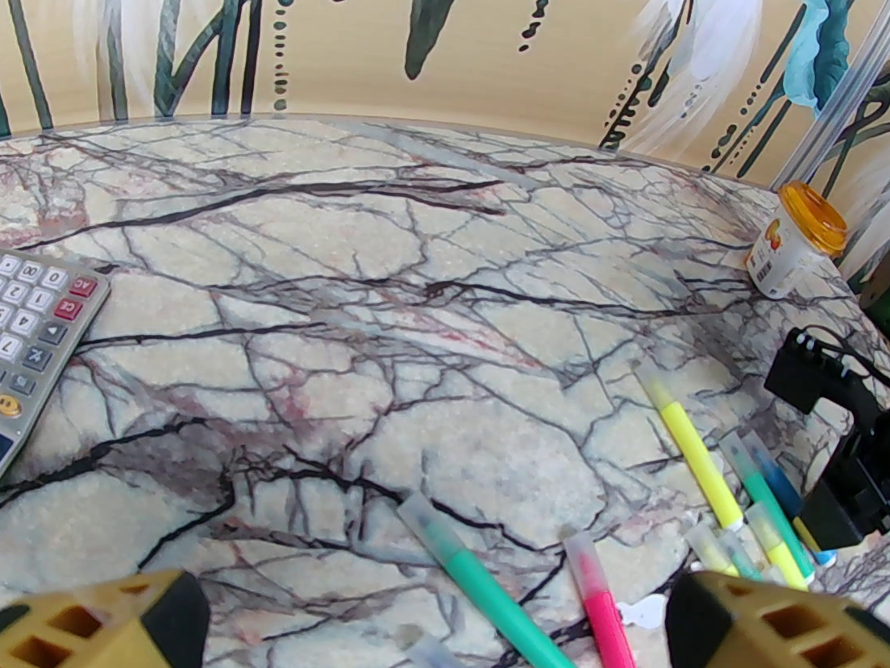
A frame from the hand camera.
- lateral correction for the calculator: left by 21.6 cm
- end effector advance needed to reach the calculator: 16.7 cm
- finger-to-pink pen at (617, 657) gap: 19.4 cm
